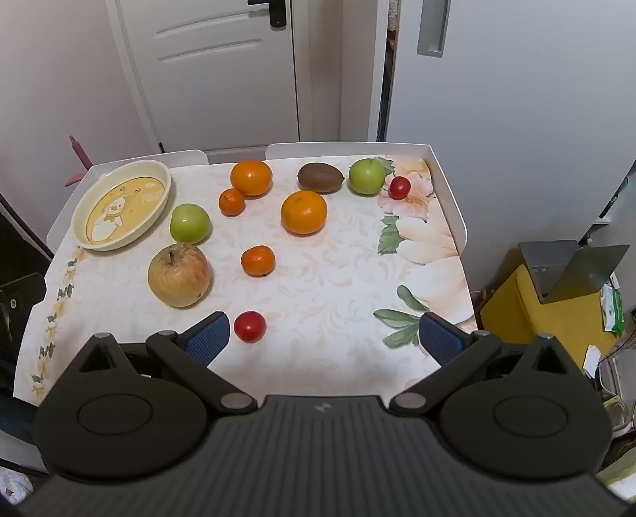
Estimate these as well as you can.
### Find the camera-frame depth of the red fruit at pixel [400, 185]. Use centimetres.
41.3 centimetres

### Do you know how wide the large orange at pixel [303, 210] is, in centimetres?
5.8 centimetres

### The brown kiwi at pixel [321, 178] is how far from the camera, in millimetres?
413 millimetres

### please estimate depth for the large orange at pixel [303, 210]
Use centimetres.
35.9 centimetres

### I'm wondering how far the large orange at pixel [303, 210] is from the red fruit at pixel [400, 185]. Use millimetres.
153 millimetres

